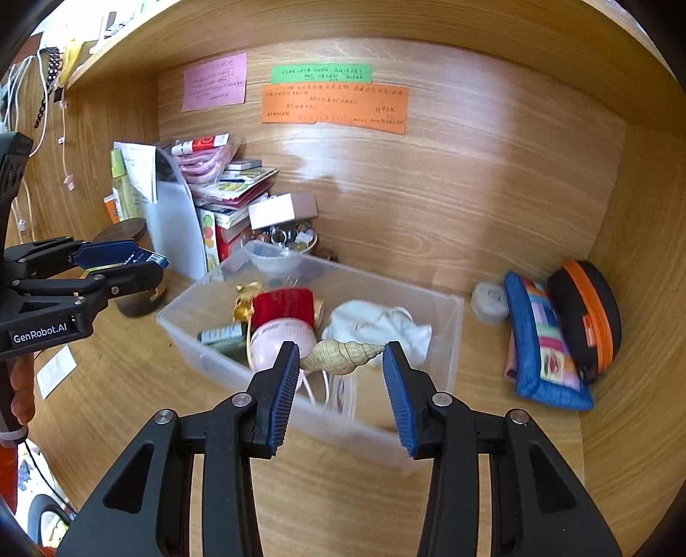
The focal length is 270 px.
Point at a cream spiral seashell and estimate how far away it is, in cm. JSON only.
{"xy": [339, 358], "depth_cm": 12.0}
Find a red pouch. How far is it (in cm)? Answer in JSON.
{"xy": [287, 302], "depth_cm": 27.5}
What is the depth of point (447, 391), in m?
0.163
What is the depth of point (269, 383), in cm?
8.5
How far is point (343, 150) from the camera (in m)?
0.328
